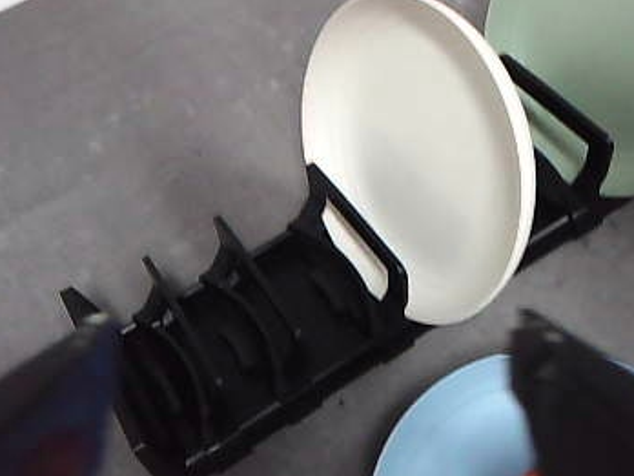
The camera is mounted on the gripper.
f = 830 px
[request] What's the move from fingertips to the blue plate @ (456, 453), per gripper axis in mm? Return JSON. Count right and down and forward as positive.
[reply] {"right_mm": 81, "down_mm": 244, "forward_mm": 272}
